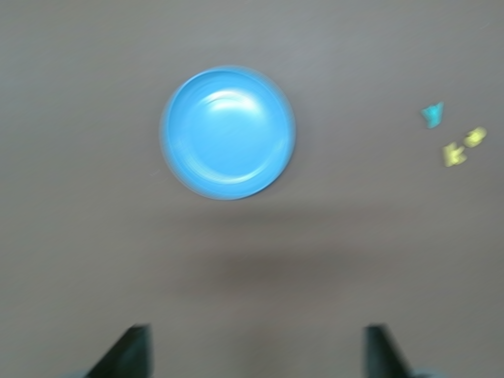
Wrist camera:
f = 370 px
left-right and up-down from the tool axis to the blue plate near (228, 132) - Left 74mm, up 125mm.
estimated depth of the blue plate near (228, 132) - 574mm.
